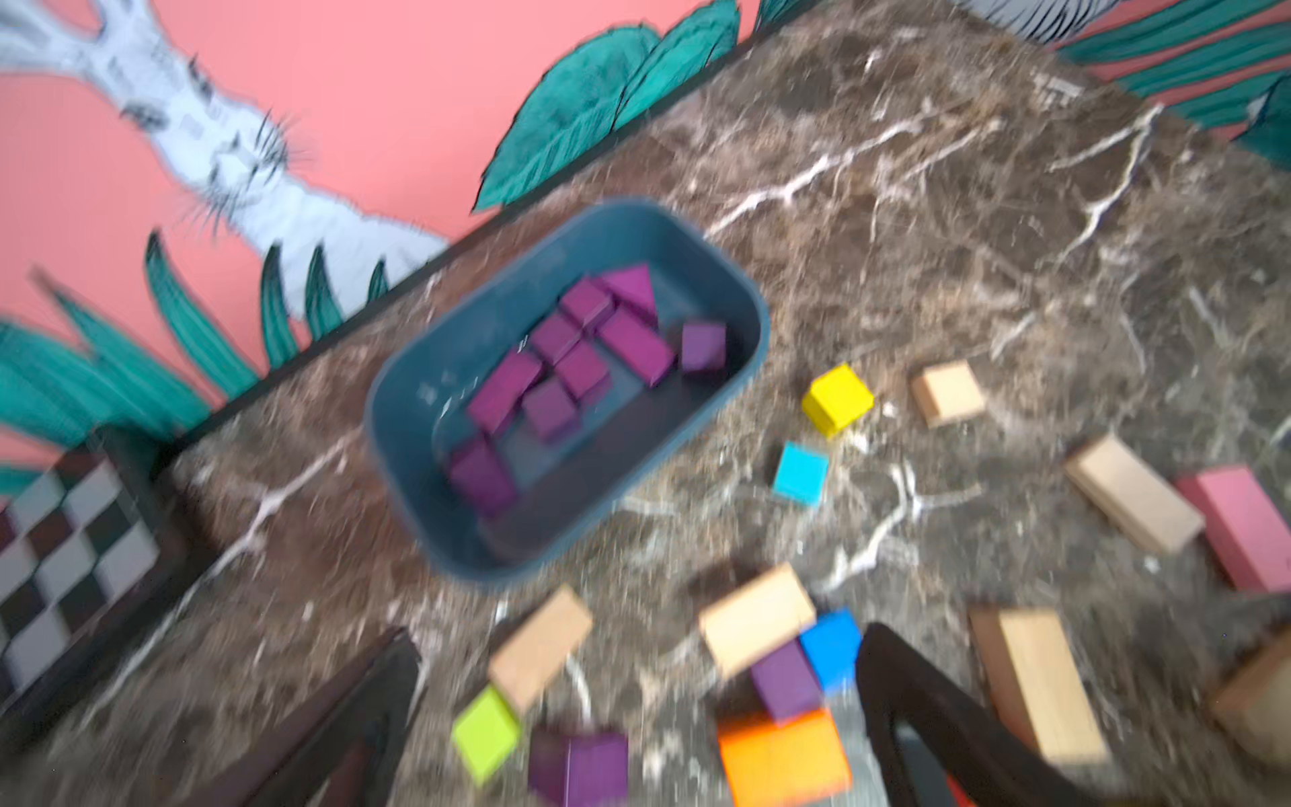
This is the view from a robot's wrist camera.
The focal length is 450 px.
[request] If every pixel's x is replaced by the image width minus x, which side of the light blue block @ (804, 466) does the purple wooden brick @ (575, 766) land on, left or right?
[reply] Right.
[request] Starting your eye at the light blue block @ (804, 466) in the image and moving it to the purple wooden brick @ (575, 766), does your gaze move right or left?
[reply] Left.
